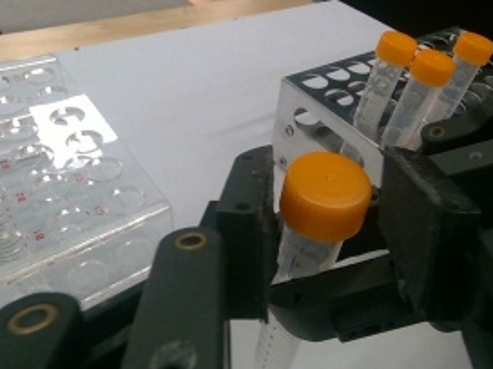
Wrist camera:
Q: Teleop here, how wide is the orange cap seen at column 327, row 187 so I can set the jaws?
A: 2.0 cm
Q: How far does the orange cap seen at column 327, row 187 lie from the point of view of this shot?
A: 9.7 cm
